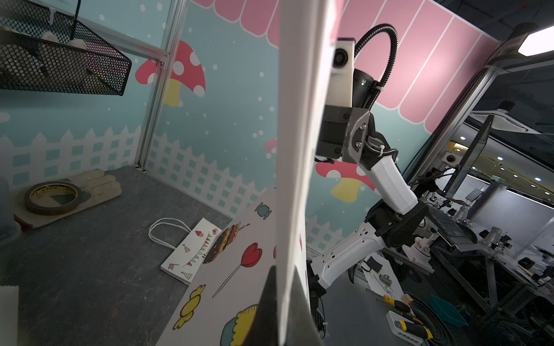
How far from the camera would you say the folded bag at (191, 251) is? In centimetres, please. 56.7
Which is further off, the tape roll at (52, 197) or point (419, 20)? point (419, 20)
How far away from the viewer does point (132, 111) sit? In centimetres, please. 70.9
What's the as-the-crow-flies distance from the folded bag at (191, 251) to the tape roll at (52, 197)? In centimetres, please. 38.4
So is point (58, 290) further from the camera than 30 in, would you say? no
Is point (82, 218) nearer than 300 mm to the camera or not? no
